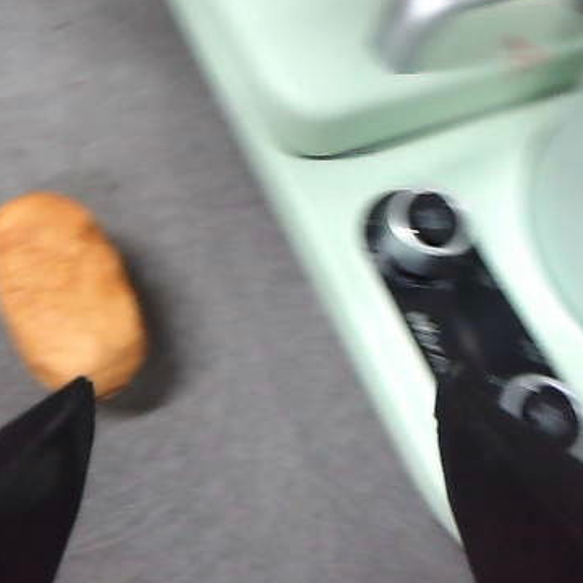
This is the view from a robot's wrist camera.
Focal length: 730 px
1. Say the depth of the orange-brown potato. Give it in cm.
Approximately 29.3 cm.
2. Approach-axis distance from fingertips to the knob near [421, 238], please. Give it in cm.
Approximately 16.8 cm.
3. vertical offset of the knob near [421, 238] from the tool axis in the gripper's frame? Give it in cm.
Down by 4.0 cm.
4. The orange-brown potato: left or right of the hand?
Left.
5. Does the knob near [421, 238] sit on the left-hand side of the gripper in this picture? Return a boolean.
False
